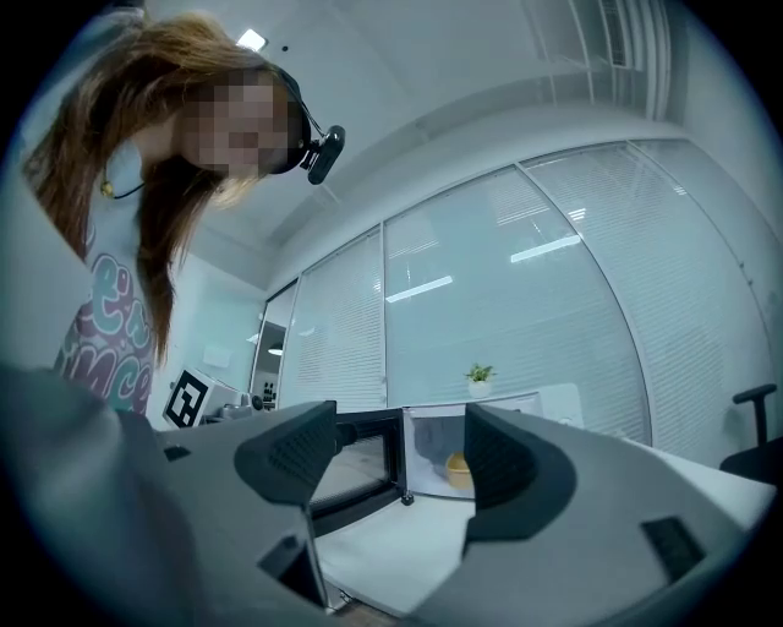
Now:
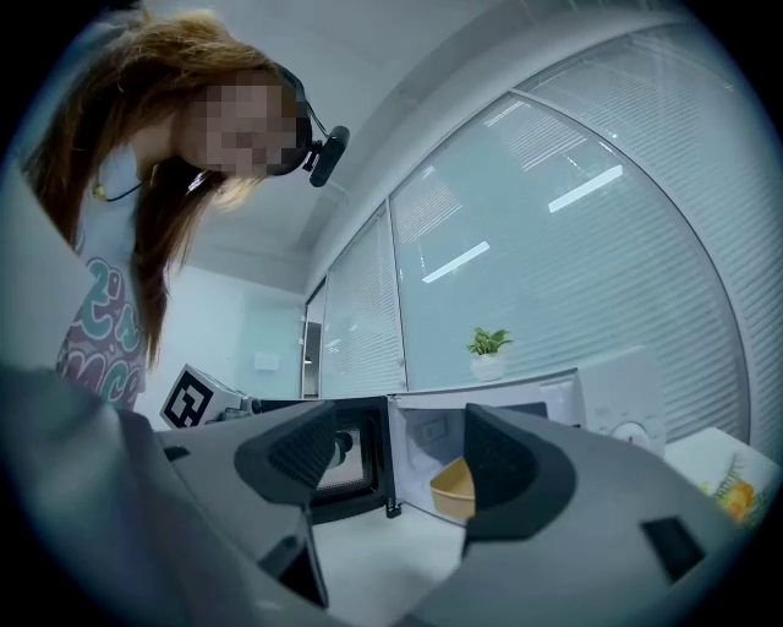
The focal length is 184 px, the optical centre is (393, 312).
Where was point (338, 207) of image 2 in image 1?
[322, 212]
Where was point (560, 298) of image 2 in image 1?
[519, 345]
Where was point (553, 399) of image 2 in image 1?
[524, 408]
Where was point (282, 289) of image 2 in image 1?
[244, 281]
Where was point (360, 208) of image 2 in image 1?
[349, 222]
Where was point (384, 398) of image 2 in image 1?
[401, 410]
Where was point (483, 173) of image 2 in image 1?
[476, 233]
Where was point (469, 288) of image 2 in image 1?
[451, 325]
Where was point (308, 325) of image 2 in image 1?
[266, 324]
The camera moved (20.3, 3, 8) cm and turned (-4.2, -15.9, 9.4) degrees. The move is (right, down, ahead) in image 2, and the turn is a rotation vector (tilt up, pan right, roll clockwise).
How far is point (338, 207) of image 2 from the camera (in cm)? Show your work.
Match in image 1: (322, 212)
Lens distortion: too large to triangulate
Estimated depth ≈ 226.7 cm
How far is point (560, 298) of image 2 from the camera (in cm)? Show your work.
Match in image 1: (519, 345)
Lens distortion: too large to triangulate
Estimated depth ≈ 39.2 cm
